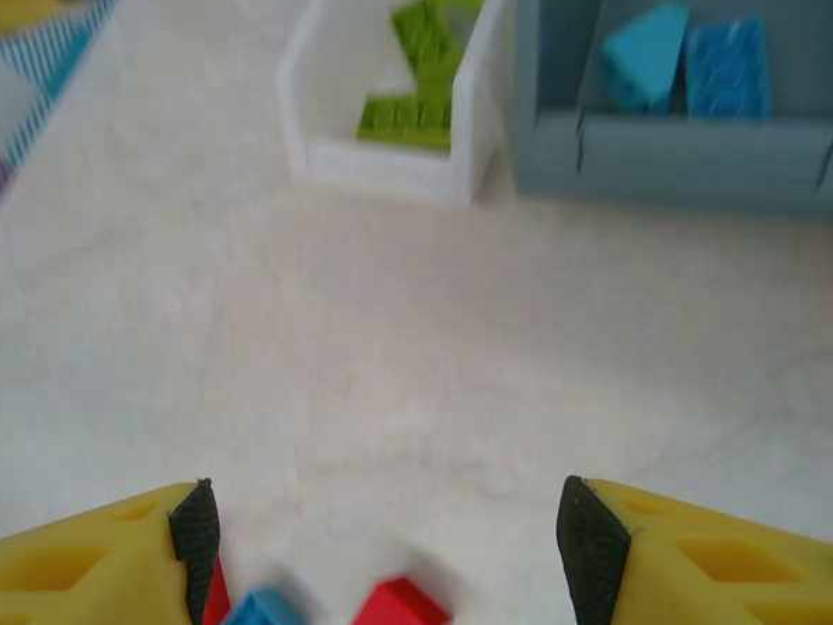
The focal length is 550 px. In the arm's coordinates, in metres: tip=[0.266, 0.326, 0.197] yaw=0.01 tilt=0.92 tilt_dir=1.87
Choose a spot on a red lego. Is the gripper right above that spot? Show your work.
Red lego: pixel (398, 608)
Spot straight below the gripper: (530, 525)
Error right in the image ~ -0.054 m
Error up in the image ~ -0.033 m
Image right, in the arm's axes = (cos(yaw), sin(yaw)) = (cos(0.01), sin(0.01)) = (1.000, 0.010)
Image up, in the arm's axes = (-sin(yaw), cos(yaw)) = (-0.010, 1.000)
Move = error right * image right + error up * image up = -0.054 * (1.000, 0.010) + (-0.033) * (-0.010, 1.000) = (-0.054, -0.034) m
Goal = tip + move = (0.266, 0.326) + (-0.054, -0.034) = (0.212, 0.292) m
Length of the move = sqrt((-0.054)**2 + (-0.034)**2) = 0.064 m
Lined up (within 0.02 m)? 0.064 >= 0.02, so no
